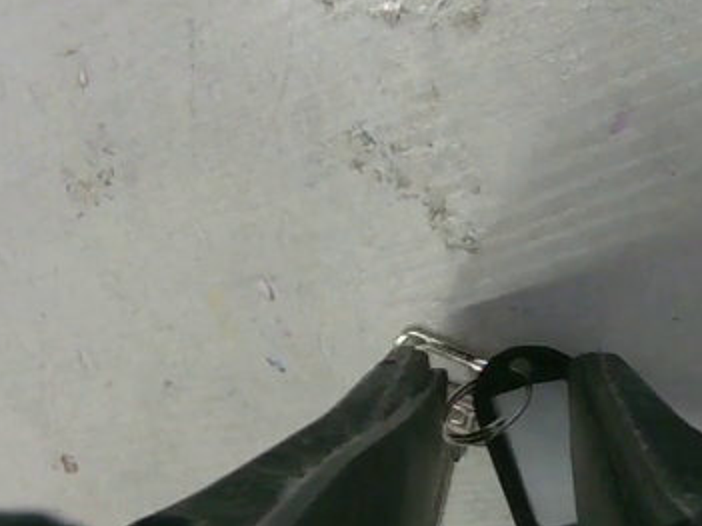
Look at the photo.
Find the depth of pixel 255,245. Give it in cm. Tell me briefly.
I'd say 17 centimeters.
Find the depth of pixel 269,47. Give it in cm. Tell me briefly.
I'd say 15 centimeters.
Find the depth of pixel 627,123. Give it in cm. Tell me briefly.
I'd say 13 centimeters.
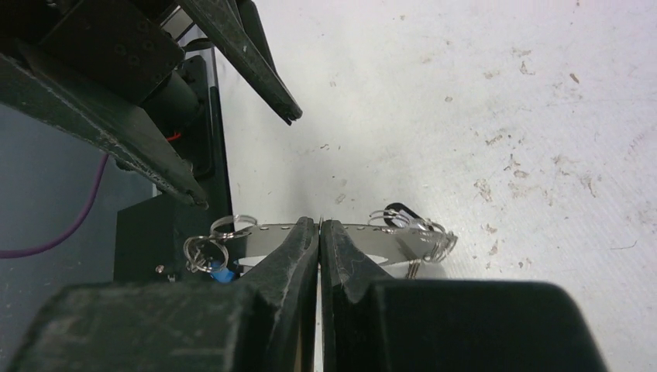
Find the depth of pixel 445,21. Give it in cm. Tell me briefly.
I'd say 38 centimeters.
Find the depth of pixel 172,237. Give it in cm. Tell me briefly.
I'd say 34 centimeters.
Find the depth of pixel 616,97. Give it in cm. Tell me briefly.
I'd say 28 centimeters.
